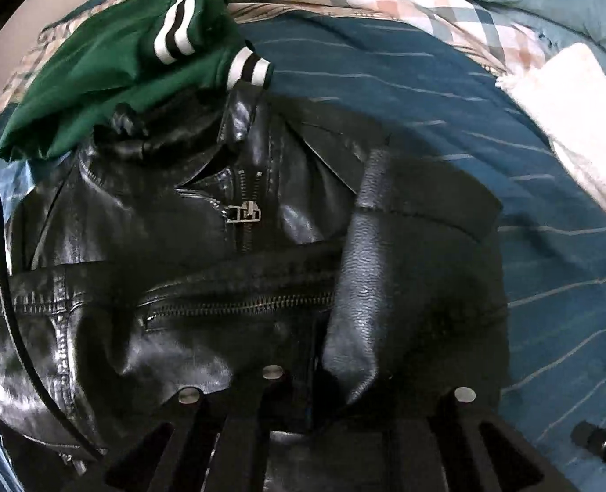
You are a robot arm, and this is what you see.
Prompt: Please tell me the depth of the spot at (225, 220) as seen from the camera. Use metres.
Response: 0.167 metres

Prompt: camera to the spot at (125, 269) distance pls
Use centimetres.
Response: 15.7 centimetres

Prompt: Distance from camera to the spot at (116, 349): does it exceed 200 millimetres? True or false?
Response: false

